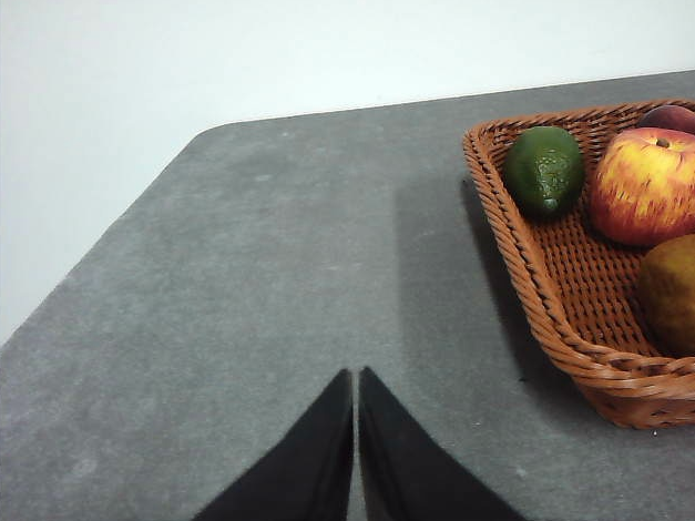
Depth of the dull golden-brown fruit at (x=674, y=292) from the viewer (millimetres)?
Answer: 241
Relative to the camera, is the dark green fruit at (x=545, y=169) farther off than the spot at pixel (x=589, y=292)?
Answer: Yes
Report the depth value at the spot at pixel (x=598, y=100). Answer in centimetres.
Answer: 61.0
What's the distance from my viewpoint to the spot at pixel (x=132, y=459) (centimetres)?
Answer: 25.8
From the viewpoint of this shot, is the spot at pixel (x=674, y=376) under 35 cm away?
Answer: Yes
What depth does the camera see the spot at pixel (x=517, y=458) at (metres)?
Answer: 0.228
